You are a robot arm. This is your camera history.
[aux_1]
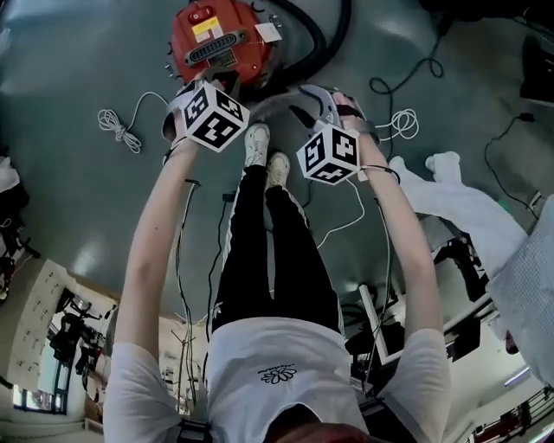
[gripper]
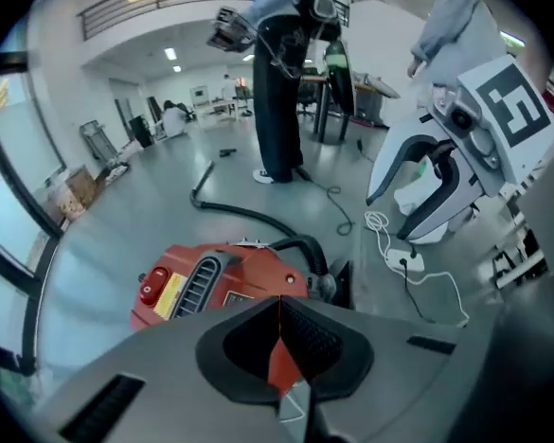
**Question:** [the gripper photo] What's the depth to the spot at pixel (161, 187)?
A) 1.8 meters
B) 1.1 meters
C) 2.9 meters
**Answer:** B

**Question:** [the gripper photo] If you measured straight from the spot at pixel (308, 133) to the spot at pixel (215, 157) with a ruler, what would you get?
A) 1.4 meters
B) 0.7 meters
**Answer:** A

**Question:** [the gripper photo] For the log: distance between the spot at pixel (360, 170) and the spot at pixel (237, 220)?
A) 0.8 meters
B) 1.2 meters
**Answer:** B

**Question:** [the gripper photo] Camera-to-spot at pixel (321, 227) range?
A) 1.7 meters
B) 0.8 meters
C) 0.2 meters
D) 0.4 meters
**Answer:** B

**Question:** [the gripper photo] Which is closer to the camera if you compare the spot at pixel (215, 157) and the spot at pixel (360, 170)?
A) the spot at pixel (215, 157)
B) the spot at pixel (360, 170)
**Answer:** B

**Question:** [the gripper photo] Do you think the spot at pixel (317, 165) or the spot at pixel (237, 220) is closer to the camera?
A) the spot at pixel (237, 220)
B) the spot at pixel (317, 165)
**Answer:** A

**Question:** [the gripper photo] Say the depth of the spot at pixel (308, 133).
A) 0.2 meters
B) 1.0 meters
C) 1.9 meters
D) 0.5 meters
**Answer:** C

